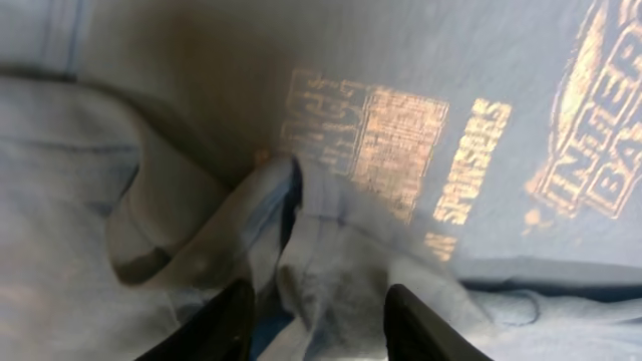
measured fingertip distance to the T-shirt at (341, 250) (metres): 0.016
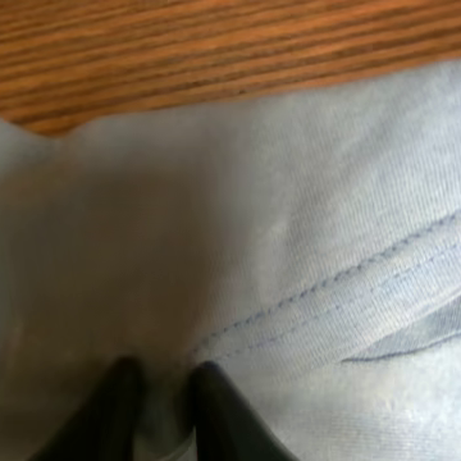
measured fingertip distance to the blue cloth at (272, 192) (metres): 0.048
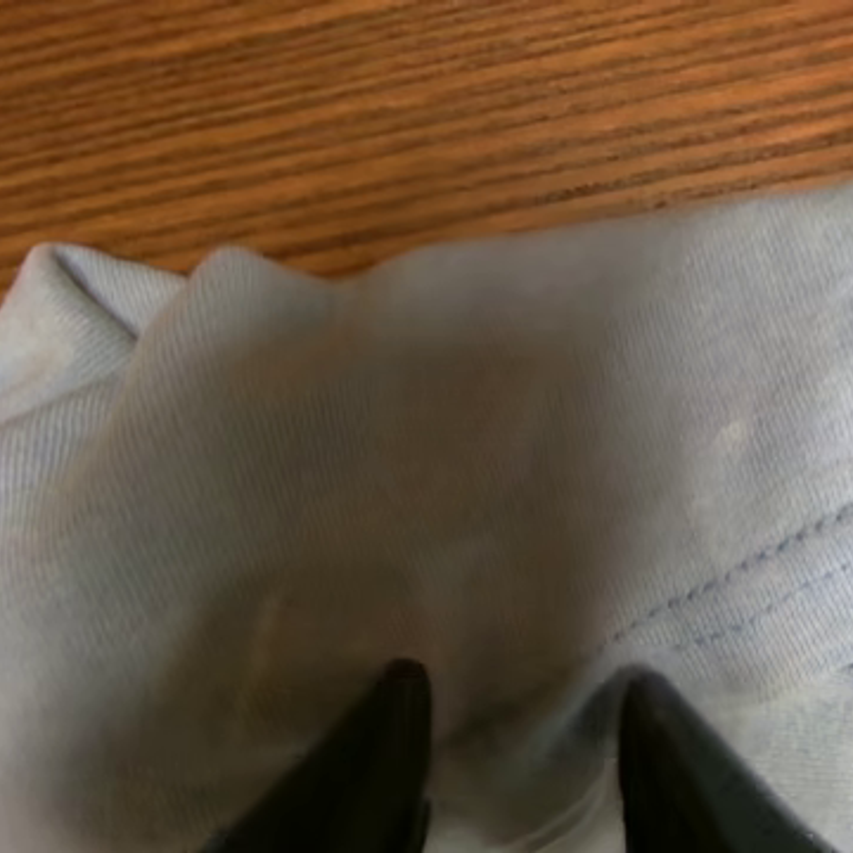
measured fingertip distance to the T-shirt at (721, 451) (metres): 0.039
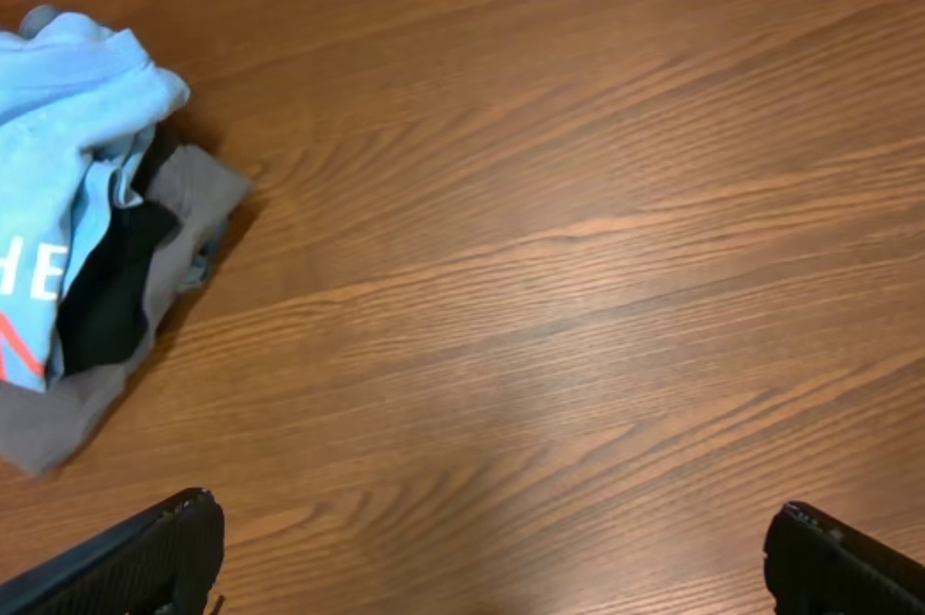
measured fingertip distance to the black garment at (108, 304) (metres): 0.390
